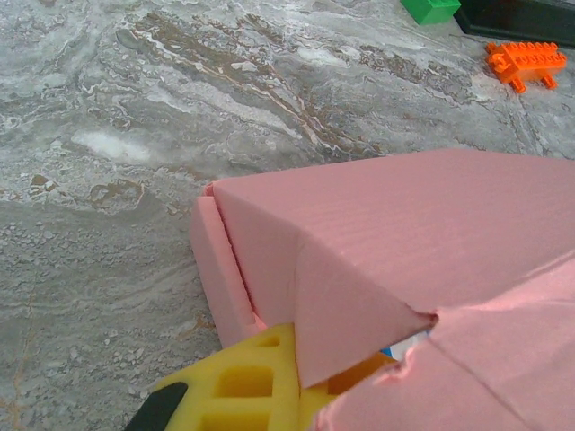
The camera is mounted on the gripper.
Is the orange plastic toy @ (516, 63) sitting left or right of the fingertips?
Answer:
right
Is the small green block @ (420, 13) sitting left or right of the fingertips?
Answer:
right
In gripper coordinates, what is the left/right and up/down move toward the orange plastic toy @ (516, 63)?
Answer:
right by 20.5 cm / up by 6.0 cm
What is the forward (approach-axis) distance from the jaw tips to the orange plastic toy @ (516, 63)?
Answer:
28.9 cm
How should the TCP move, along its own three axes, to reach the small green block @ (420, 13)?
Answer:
right by 11.3 cm / up by 10.2 cm / forward by 30.2 cm
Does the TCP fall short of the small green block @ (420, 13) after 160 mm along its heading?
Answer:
yep
